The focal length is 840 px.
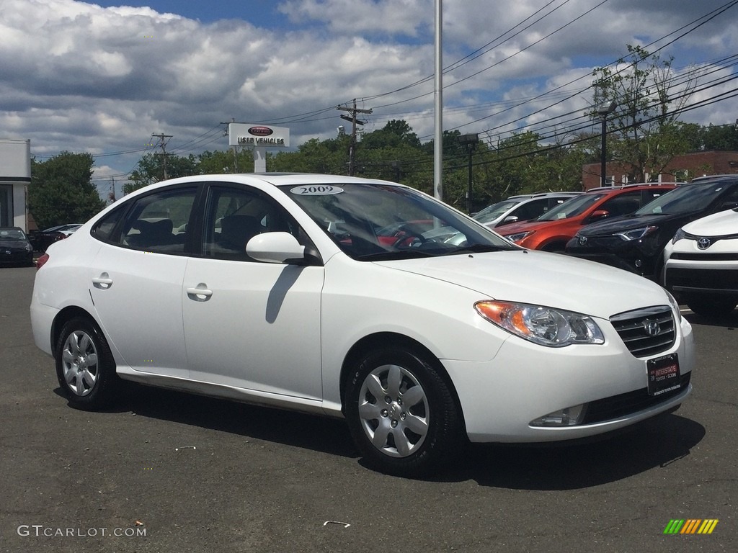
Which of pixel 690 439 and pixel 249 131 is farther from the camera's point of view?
pixel 249 131

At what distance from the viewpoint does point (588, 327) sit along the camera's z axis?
13.3 ft

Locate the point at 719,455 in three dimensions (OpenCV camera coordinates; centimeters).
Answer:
(194, 99, 466)

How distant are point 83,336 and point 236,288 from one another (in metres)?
1.63

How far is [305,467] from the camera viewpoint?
464 cm

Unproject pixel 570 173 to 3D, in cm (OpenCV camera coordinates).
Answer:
(1523, -782, 6378)

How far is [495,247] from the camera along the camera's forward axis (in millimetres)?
5367

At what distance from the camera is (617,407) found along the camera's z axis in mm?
4117

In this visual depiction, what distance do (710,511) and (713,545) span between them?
39cm

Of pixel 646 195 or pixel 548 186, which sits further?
pixel 548 186

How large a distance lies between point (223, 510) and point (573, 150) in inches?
2279

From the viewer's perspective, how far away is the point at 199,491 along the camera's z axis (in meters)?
4.28

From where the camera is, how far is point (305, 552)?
137 inches

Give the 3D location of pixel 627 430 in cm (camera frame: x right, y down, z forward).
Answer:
(129, 77, 421)

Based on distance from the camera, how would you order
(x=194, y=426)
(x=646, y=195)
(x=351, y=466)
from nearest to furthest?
1. (x=351, y=466)
2. (x=194, y=426)
3. (x=646, y=195)

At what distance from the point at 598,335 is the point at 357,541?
1500 mm

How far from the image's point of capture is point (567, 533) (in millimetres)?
3600

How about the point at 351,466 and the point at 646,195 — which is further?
the point at 646,195

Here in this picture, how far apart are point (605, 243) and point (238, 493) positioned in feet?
27.6

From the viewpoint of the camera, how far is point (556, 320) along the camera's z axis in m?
4.05

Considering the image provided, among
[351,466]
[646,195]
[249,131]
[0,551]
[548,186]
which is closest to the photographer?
[0,551]

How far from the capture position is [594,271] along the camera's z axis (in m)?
4.81

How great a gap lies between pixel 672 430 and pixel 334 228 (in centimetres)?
240
